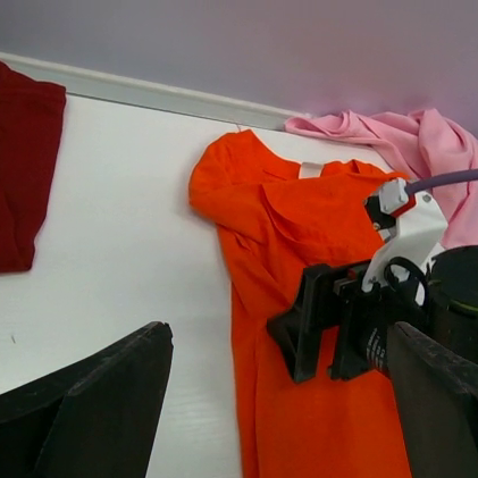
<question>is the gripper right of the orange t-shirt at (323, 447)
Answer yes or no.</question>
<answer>no</answer>
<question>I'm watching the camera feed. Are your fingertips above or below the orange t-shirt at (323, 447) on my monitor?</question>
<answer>above</answer>
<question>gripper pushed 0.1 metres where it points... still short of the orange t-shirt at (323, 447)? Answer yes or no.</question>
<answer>no</answer>
